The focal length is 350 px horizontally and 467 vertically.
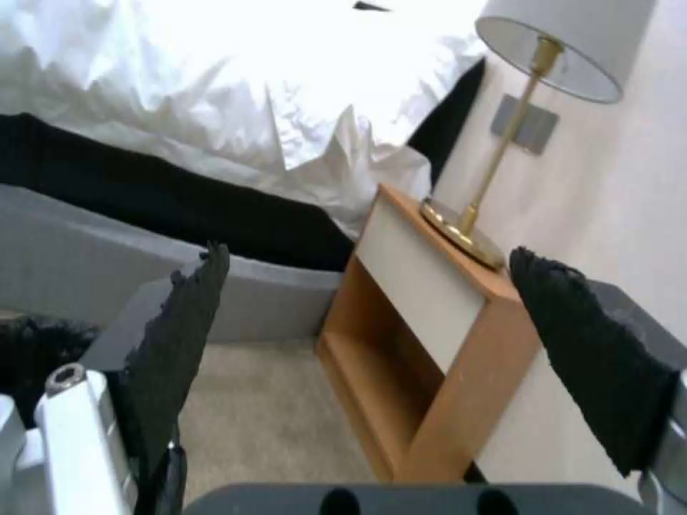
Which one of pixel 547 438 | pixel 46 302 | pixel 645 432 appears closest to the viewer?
pixel 645 432

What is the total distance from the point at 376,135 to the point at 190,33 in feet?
1.647

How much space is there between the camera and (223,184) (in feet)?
2.466

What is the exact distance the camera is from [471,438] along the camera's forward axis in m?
0.877

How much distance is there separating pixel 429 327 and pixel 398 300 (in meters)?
0.098

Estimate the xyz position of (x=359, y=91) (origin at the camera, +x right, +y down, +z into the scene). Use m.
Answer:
(0.044, -0.356, 0.985)

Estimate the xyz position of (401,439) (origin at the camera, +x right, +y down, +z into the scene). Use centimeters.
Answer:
(14.0, 33.4, 84.9)

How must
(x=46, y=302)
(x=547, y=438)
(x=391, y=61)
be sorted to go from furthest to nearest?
(x=391, y=61) → (x=547, y=438) → (x=46, y=302)

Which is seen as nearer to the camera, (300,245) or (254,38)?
(254,38)

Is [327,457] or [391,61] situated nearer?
[327,457]

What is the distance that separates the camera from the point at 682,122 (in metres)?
0.743

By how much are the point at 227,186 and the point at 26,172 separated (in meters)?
0.341

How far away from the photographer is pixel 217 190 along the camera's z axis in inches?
29.55

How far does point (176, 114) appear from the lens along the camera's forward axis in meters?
0.639

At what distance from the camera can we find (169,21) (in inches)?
23.45

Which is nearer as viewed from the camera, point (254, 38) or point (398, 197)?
point (254, 38)

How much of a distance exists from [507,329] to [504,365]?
9.8cm

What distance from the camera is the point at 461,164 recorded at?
44.72 inches

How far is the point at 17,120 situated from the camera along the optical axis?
1.826ft

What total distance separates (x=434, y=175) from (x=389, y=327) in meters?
0.420

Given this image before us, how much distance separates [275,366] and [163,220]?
1.279ft

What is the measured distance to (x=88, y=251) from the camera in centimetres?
65.7

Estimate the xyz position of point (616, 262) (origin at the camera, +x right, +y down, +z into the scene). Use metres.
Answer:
(0.628, 0.007, 0.793)
